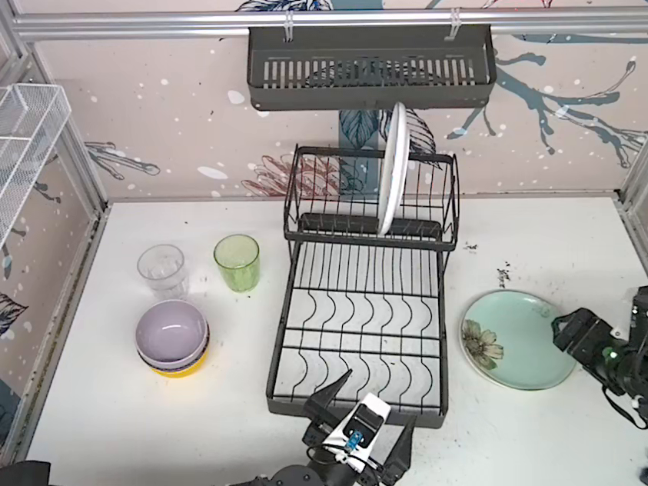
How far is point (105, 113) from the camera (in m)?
1.11
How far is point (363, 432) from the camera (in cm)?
56.8
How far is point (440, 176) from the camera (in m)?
0.94
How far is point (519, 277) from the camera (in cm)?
110.2
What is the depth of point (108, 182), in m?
1.25
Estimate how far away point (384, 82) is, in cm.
107.6
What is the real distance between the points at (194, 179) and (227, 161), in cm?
9.3
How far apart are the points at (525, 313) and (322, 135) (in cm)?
53.0
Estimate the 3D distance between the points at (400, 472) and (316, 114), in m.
0.72
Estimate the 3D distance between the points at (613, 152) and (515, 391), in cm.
59.7
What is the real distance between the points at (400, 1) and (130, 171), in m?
0.67
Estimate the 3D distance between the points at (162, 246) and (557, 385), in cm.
73.3
